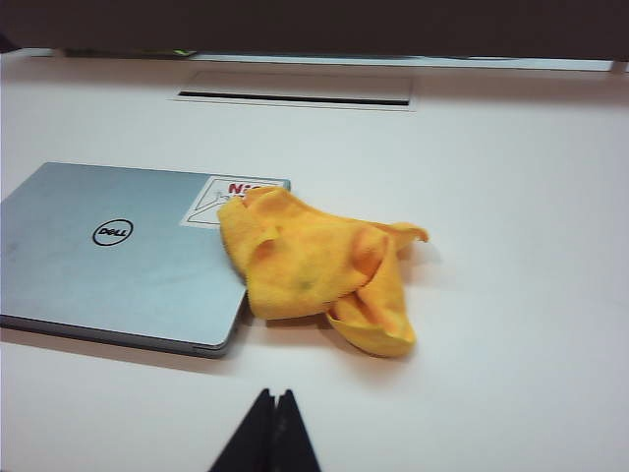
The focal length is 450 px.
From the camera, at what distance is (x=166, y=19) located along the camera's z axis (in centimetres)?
77.9

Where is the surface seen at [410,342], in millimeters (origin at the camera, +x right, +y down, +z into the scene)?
(71, 85, 352)

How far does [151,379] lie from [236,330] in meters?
0.075

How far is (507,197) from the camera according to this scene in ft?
1.626

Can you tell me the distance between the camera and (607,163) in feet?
1.734

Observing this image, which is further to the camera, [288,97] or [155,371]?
[288,97]

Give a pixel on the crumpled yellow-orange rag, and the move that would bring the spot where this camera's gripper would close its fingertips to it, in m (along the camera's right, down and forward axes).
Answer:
(314, 270), offset (0.005, -0.006, 0.283)

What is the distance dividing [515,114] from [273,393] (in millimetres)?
505

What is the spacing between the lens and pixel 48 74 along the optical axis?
829mm

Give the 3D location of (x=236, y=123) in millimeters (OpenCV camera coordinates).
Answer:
(-122, -162, 654)

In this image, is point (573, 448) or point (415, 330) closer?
point (573, 448)

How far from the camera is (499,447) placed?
304mm

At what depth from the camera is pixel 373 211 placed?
19.30 inches

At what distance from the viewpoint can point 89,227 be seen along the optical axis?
470mm

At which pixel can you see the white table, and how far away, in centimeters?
(511, 197), 49.5 centimeters

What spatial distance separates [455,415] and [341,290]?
125mm

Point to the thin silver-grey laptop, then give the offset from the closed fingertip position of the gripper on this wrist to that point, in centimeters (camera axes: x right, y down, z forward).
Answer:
(119,256), offset (-18.6, -1.6, 34.0)

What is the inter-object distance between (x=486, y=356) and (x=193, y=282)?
25.6 cm

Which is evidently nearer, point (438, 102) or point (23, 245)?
point (23, 245)

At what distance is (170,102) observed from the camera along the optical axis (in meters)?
0.715
